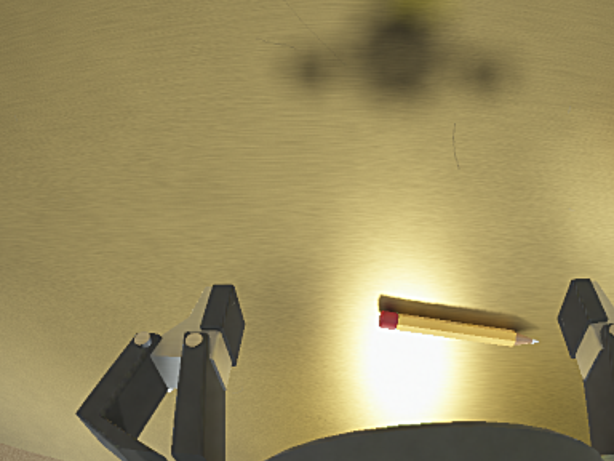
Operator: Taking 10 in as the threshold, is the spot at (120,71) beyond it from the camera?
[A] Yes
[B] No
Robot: [B]
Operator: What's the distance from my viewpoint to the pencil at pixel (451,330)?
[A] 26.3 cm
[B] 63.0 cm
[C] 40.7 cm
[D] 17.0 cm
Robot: [A]
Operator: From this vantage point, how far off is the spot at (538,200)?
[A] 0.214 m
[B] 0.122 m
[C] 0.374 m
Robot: [A]
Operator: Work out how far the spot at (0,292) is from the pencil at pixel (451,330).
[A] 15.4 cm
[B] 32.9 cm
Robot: [B]
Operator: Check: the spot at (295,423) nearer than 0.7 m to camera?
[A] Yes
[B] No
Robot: [A]
